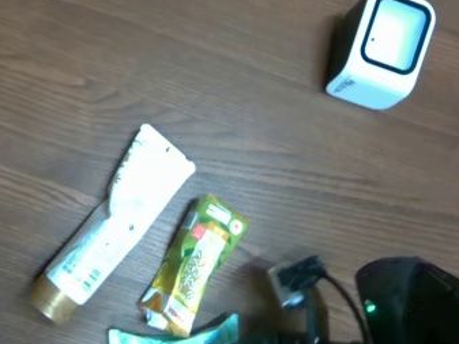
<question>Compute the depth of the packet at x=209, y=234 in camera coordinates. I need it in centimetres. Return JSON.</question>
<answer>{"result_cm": 44.0}</answer>
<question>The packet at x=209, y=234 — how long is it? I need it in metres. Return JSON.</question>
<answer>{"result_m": 0.136}</answer>
